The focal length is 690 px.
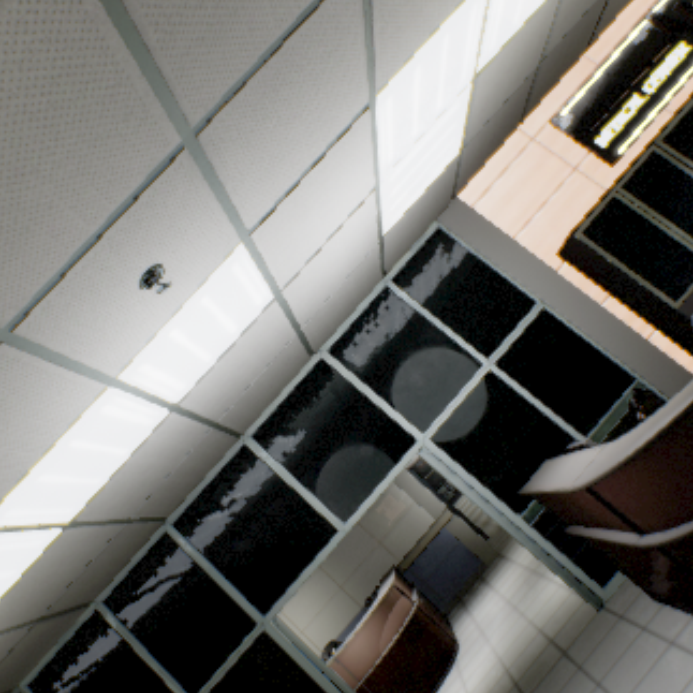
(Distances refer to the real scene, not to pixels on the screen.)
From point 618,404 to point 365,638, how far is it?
4.40m

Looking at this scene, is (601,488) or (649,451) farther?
(601,488)

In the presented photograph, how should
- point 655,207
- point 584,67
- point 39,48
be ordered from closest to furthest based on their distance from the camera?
1. point 39,48
2. point 655,207
3. point 584,67

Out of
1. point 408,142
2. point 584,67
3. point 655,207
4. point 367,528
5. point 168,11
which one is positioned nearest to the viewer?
point 168,11

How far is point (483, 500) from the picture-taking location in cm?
610

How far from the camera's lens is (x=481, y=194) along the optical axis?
22.0ft

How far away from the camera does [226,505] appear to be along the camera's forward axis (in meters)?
6.24

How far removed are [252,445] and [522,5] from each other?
412 cm

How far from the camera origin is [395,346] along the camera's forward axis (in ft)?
21.2

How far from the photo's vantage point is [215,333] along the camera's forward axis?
4.10 m

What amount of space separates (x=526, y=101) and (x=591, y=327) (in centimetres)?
214

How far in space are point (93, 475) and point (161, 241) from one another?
72.0 inches

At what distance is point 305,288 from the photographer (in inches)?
193

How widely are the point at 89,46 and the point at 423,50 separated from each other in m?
2.30

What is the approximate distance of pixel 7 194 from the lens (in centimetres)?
203

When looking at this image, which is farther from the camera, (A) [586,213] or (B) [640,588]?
(A) [586,213]

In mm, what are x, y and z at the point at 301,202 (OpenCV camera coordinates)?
(-258, -791, 3820)

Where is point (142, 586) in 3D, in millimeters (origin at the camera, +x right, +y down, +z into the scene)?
(-1868, 2197, 6129)

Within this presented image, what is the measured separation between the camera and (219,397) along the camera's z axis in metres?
5.01

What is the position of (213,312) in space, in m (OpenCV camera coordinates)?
(-0.76, -0.19, 3.86)

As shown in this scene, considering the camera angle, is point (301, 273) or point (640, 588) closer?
point (301, 273)

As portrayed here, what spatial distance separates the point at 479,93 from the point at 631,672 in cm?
410

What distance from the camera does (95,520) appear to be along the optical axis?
463 cm
